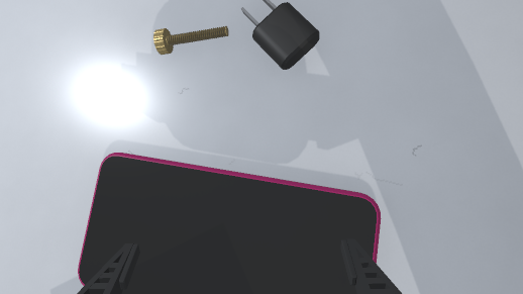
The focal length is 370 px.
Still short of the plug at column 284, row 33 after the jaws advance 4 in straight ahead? No
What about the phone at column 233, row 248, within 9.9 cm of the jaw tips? Yes
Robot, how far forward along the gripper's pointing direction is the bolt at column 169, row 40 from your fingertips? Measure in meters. 0.096 m
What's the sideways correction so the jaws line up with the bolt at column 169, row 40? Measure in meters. Left: 0.043 m
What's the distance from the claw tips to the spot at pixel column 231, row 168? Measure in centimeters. 5.7 cm
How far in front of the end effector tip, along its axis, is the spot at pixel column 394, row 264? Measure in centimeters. 1.8 cm
